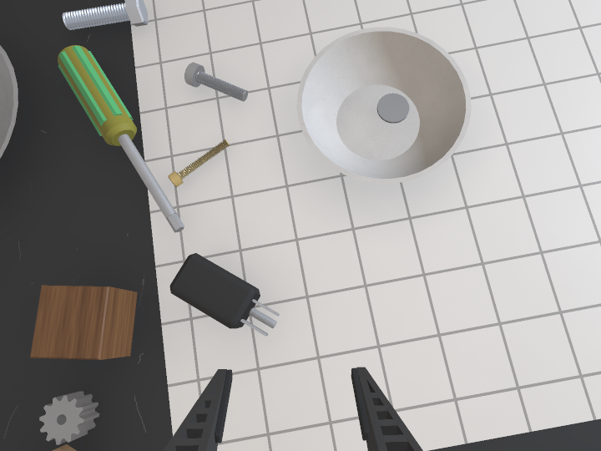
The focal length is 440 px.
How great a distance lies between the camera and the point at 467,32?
0.997 ft

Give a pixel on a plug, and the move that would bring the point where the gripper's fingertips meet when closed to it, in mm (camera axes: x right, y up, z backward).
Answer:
[219,294], offset (-42, 18, -76)

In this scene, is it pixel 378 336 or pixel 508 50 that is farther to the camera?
pixel 508 50

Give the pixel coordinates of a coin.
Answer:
(392, 108)

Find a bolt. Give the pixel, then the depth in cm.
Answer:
(200, 161), 28.5 cm

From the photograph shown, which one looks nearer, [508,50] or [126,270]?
[126,270]

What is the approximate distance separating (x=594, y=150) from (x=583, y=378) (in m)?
0.141

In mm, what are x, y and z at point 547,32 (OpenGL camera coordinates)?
(170, 133, -300)

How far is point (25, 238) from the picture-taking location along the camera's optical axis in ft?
0.941

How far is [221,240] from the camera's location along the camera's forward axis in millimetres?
279

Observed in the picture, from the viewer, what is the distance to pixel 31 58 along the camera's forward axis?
31.9cm

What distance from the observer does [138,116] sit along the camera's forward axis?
303 mm

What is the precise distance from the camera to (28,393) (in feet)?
0.865

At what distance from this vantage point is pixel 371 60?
0.287 m

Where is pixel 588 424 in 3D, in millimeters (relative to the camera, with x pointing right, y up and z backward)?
(161, -111, -243)

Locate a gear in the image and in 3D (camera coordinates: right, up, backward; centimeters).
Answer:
(69,417), at (-12.8, -10.7, -24.3)

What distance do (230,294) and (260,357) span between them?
1.82 inches

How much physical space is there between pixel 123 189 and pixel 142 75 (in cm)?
8.4

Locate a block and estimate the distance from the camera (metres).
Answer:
[83,322], 0.233 metres

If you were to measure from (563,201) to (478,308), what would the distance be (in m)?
0.088

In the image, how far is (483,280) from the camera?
26.4cm

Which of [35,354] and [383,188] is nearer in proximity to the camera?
[35,354]

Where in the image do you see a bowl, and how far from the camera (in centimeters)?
[357,92], 29.3 centimeters
